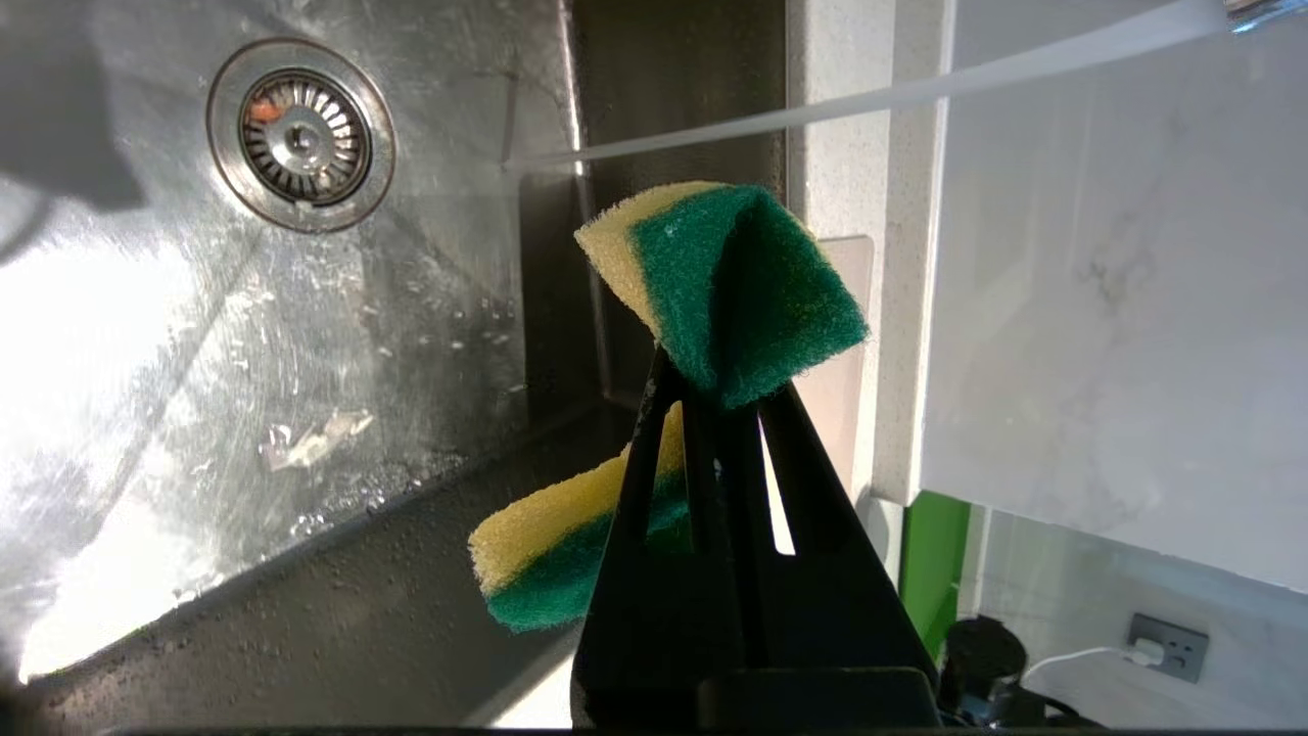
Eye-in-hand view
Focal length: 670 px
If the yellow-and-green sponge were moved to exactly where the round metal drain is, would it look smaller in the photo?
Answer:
Yes
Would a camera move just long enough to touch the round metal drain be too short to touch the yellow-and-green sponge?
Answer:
No
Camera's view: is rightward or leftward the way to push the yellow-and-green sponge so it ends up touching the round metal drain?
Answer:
Leftward
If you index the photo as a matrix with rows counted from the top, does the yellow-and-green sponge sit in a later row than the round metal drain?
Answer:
Yes
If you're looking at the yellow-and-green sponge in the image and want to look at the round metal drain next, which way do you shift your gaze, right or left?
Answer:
Left
